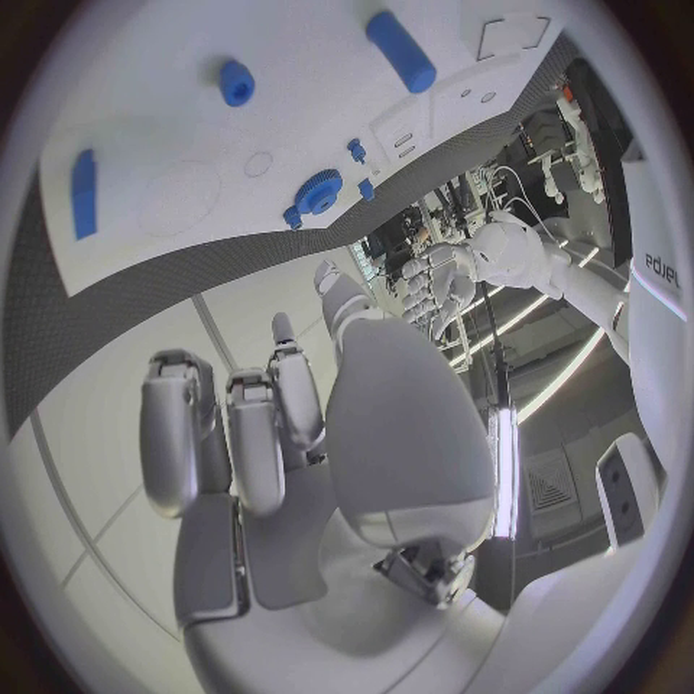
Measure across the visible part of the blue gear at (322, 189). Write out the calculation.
Actual size ≈ 5.7 cm
Endpoints: (300, 212), (339, 173)
Size in pixels = √((339 − 300)² + (212 − 173)²) = 55 px
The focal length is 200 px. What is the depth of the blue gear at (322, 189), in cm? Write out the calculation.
Depth = focal length × actual size ÷ size in pixels = 200 × 5.7 ÷ 55 = 20.7 cm
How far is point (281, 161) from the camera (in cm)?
13.2
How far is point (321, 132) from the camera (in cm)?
12.3
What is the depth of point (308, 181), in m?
0.185
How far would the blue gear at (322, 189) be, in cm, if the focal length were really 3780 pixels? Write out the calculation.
Depth = focal length × actual size ÷ size in pixels = 3780 × 5.7 ÷ 55 = 391.7 cm
